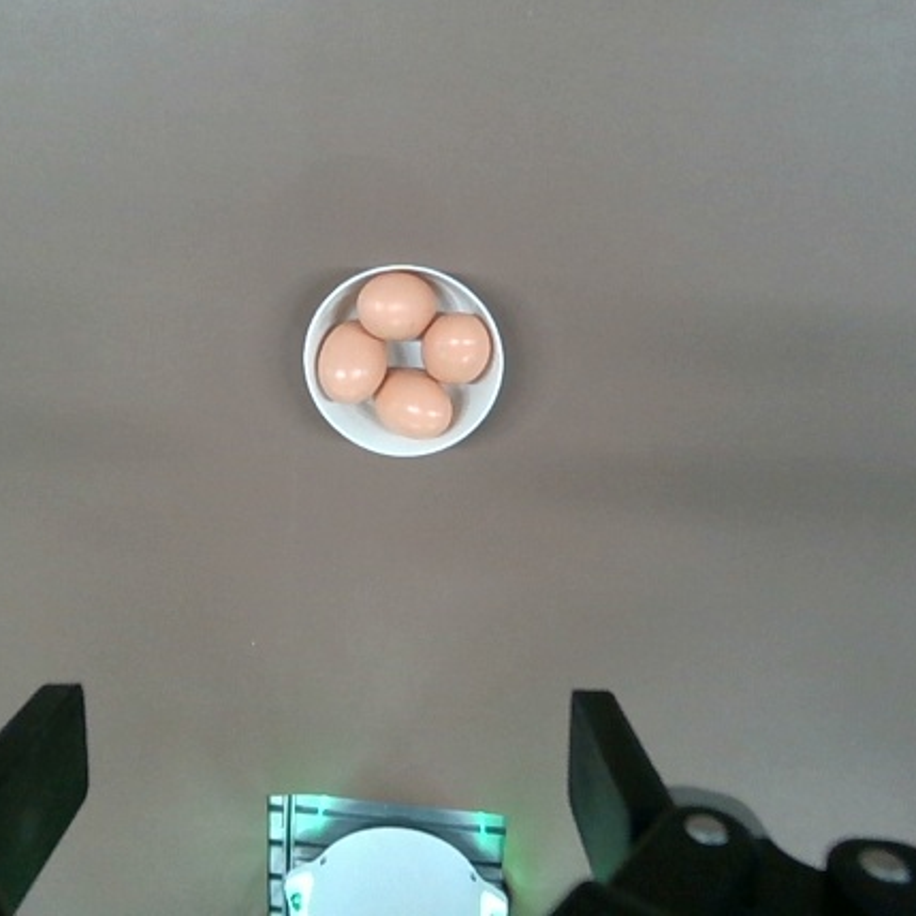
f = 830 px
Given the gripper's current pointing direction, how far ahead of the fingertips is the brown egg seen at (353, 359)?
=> 33.7 cm
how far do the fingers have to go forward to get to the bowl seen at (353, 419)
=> 35.8 cm
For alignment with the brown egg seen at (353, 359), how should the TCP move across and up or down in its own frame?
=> left 0.8 cm, then up 4.9 cm
